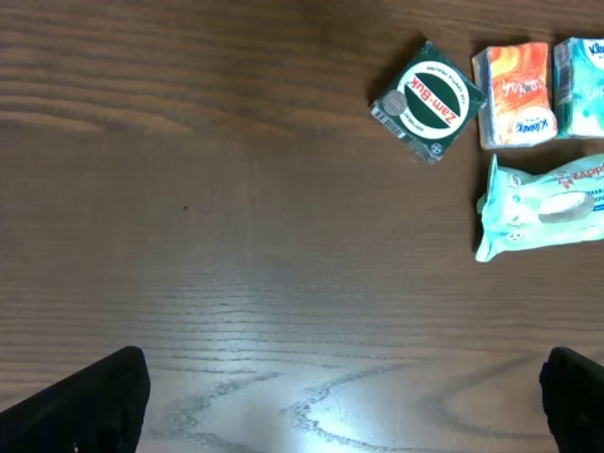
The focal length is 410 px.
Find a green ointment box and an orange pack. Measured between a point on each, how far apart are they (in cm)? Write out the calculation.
Green ointment box: pixel (432, 101), depth ≈ 29.5 cm
Orange pack: pixel (510, 68), depth ≈ 29.7 cm
Offset across the image ≈ 6.3 cm
Depth offset = 29.7 − 29.5 = 0.2 cm
Total distance = √(offset across the image² + depth offset²) = √(6.3² + 0.2²) = 6.3 cm
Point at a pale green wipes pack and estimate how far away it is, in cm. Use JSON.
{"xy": [546, 209], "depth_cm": 30.1}
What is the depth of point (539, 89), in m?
0.301
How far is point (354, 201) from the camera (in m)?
0.316
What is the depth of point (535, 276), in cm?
34.4
